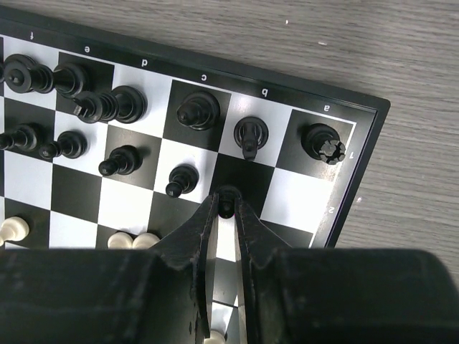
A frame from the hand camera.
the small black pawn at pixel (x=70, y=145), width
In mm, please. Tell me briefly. 13mm wide.
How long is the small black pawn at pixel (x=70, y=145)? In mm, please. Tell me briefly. around 22mm
